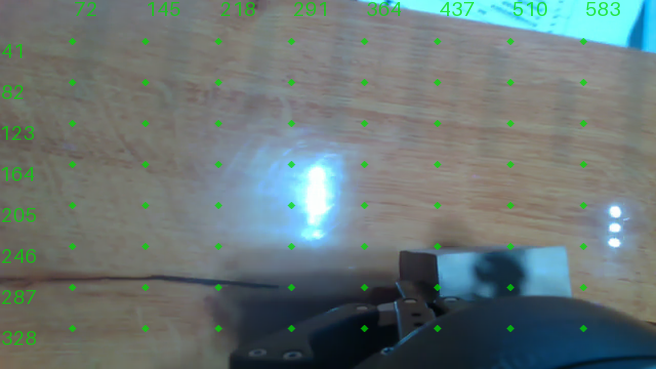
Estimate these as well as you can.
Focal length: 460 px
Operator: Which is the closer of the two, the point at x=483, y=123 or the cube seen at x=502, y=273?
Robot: the cube seen at x=502, y=273
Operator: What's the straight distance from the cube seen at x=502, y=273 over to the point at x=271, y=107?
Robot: approx. 5.9 inches
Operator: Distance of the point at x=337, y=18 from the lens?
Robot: approx. 10.6 inches
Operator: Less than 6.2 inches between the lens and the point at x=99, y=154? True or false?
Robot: false
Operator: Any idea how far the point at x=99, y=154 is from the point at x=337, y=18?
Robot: approx. 5.9 inches
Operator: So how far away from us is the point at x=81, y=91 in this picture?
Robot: approx. 9.7 inches
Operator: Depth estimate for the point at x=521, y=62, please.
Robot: approx. 11.0 inches
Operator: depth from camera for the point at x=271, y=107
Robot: approx. 10.2 inches
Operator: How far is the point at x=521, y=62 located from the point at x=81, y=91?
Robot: approx. 9.8 inches
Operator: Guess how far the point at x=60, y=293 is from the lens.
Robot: approx. 9.2 inches
